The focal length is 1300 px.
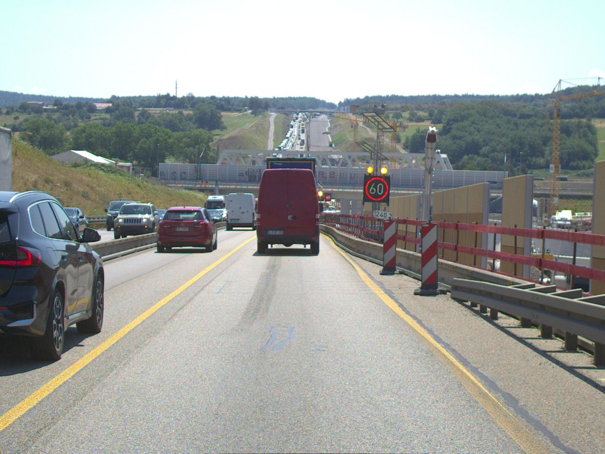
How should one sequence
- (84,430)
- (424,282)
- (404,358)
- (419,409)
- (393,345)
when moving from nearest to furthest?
(84,430) → (419,409) → (404,358) → (393,345) → (424,282)

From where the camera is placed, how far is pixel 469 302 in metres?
20.1

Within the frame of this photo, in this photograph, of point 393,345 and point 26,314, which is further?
point 393,345

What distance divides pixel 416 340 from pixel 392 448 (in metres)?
6.46

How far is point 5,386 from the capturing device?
10.6 m

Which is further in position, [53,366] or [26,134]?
[26,134]

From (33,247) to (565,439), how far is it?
502cm

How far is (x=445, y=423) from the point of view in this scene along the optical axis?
905 cm

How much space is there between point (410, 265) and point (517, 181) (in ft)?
64.3

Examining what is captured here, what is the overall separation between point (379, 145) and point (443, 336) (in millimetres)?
53876

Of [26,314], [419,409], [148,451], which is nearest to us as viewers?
[148,451]

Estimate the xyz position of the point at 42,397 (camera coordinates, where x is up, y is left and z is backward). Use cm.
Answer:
(-132, 202, -1009)

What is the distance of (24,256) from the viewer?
11198mm

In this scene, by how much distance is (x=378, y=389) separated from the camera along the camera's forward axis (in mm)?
10612

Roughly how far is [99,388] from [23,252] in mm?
1399

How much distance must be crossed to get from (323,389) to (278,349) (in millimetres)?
2835

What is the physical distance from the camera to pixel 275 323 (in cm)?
1639

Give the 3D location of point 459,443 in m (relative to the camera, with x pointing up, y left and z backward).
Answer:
(-1.36, -1.00, -8.20)

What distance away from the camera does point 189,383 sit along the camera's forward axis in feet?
36.3

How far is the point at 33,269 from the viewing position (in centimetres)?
1121

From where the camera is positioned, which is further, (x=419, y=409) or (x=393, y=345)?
(x=393, y=345)

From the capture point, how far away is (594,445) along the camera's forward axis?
823 centimetres

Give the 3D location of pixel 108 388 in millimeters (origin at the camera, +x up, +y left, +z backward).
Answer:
(-1313, 1590, -10628)
